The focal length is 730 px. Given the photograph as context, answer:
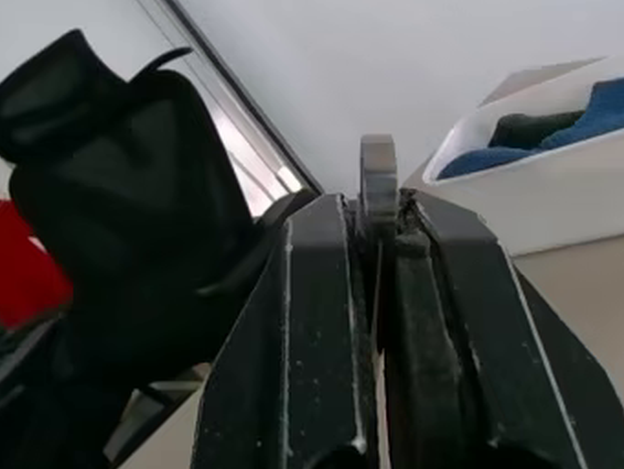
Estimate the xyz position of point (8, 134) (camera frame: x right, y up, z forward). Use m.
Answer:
(-0.490, 0.161, 1.142)

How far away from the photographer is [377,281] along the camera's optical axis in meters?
0.08

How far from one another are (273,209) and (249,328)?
993 mm

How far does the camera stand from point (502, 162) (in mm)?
480

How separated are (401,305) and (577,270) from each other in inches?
17.72

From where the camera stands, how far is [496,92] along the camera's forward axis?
791 millimetres

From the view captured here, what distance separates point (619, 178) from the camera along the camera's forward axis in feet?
1.42

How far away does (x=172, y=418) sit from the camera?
2.236 feet

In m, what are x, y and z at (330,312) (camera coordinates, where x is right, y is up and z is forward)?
(0.002, -0.007, 0.068)

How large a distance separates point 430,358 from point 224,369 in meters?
0.02

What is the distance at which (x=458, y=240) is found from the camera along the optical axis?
7.7 centimetres

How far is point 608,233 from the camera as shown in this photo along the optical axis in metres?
0.47

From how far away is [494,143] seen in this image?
1.780ft

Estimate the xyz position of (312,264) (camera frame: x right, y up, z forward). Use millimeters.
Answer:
(0, -3, 75)

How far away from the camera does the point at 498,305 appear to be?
0.224 feet
